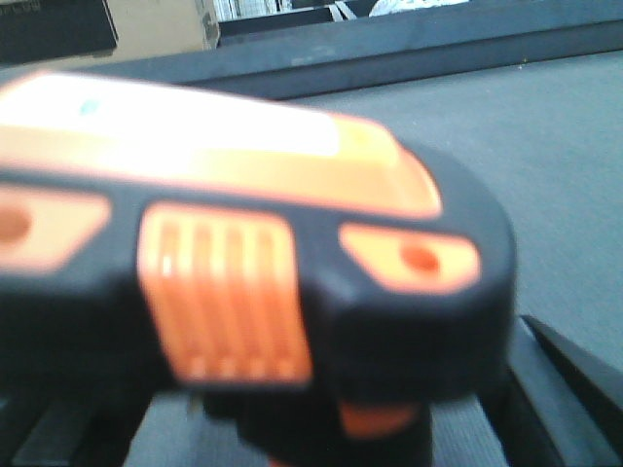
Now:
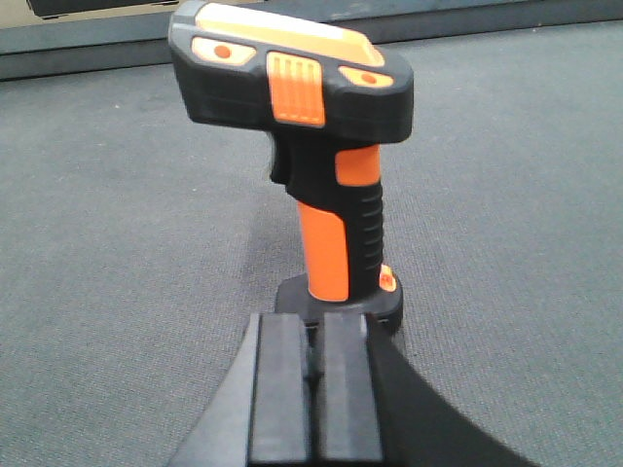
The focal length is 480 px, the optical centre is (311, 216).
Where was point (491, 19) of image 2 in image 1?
[471, 58]
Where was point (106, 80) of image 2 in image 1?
hidden
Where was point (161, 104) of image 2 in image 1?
hidden
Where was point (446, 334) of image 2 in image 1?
out of view
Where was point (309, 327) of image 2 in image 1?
out of view
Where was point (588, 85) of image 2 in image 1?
[604, 131]
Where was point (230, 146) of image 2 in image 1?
hidden
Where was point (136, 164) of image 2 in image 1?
hidden
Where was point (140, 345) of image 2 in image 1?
out of view
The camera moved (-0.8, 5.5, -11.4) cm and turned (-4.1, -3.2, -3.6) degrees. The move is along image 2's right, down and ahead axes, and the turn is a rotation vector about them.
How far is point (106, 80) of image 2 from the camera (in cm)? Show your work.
In image 1: hidden, so can't triangulate
Depth ≈ 73.1 cm
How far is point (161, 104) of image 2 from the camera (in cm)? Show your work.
In image 1: hidden, so can't triangulate
Depth ≈ 62.5 cm
